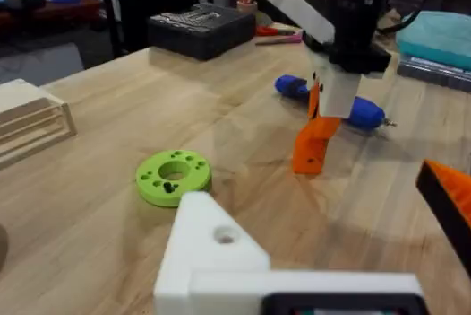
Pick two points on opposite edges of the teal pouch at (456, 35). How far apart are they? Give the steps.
Physical span ~ 12.2 cm
Edges: (449, 65), (462, 14)
Span in pixels = sqrt((462 - 449)**2 + (65 - 14)**2) = 53 px
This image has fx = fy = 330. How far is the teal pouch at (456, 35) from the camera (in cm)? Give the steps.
Depth = focal length * physical span / span in pixels = 330 * 12.2 / 53 = 76.0 cm
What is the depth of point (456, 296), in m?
0.32
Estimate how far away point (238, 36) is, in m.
0.81
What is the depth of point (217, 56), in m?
0.75
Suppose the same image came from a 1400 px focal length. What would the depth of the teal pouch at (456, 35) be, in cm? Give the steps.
Depth = focal length * physical span / span in pixels = 1400 * 12.2 / 53 = 322.3 cm
